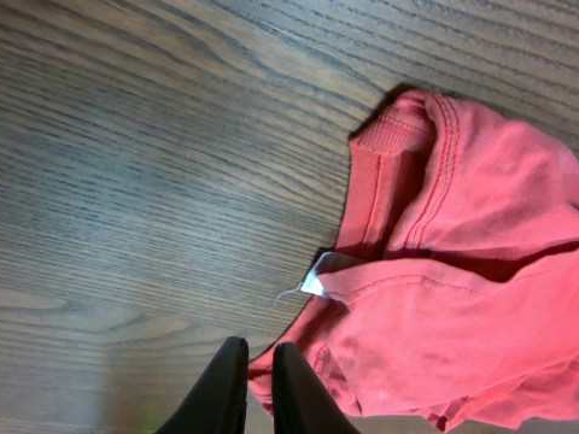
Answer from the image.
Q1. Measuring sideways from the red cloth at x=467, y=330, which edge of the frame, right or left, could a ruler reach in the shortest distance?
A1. right

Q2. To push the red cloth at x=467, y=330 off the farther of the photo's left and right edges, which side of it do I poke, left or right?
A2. right

